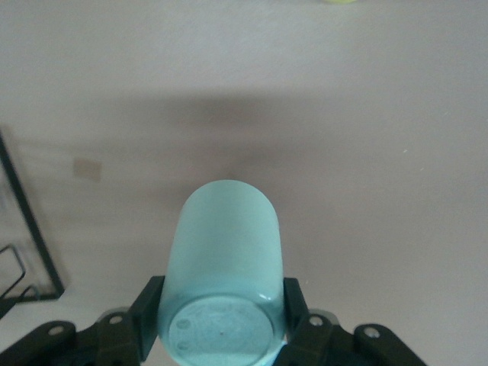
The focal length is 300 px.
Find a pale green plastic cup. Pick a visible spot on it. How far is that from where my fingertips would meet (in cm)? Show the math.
Where the fingertips would meet: at (226, 291), depth ~ 16.4 cm
Pale green plastic cup: at (221, 316), depth ~ 12.6 cm
Forward = object depth - fingertip depth = 12.6 - 16.4 = -3.8 cm
Right of the fingertips ~ 0.0 cm
Down from the fingertips ~ -0.3 cm
Distance = sqrt(forward**2 + right**2 + down**2) = sqrt((-3.8)**2 + 0.0**2 + (-0.3)**2) = 3.8 cm
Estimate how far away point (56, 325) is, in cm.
10.7
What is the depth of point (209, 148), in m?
0.319
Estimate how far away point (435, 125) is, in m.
0.317
